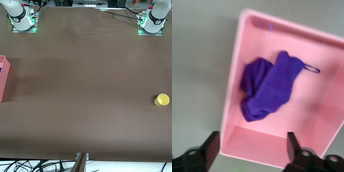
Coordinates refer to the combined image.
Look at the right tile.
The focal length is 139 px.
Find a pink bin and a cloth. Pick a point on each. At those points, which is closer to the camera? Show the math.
Pink bin: pixel (320, 107), depth: about 37.8 cm
Cloth: pixel (268, 86), depth: about 31.2 cm
Comparison: 31.2 < 37.8
Closer: cloth
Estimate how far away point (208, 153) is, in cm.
11.9
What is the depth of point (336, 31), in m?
0.303
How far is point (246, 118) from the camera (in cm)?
39.4
